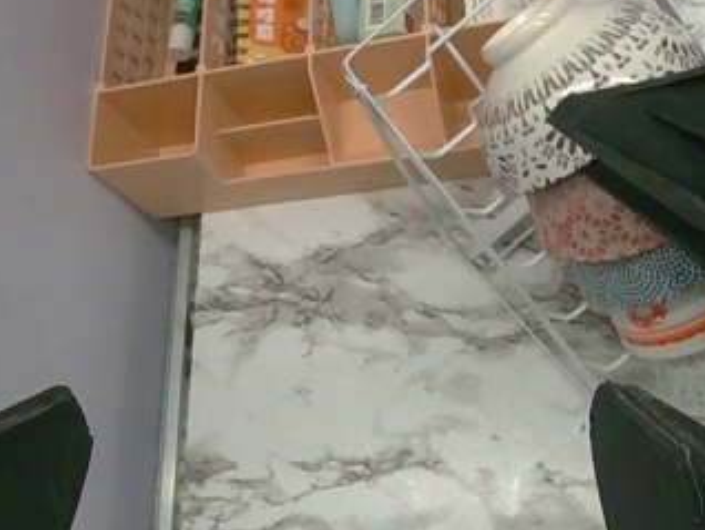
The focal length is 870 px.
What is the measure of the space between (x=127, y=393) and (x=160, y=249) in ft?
0.40

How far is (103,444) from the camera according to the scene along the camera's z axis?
58.8 centimetres

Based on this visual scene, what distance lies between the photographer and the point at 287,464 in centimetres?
58.1

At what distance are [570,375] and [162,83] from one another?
13.57 inches

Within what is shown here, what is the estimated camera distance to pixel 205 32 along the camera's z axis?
0.62 metres

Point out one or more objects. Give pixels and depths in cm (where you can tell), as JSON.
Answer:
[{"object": "red-rimmed bowl", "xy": [695, 324], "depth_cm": 39.5}, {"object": "wire dish rack", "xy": [428, 147]}]

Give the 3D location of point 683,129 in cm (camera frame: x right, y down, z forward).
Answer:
(11.4, -4.6, 29.6)

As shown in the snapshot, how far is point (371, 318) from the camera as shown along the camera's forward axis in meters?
0.60

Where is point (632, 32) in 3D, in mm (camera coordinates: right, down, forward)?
(119, -98, 366)

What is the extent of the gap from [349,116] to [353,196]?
5.7 cm

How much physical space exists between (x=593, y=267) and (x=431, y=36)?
0.22 m

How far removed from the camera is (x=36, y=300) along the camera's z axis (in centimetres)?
54.0

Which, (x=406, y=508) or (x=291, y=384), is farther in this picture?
(x=291, y=384)

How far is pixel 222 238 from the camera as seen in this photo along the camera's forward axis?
66.0cm

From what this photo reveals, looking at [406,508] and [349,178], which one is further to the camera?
[349,178]

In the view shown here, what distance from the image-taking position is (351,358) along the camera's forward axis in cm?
59.4

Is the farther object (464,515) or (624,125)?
(464,515)

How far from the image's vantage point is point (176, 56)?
2.338 feet
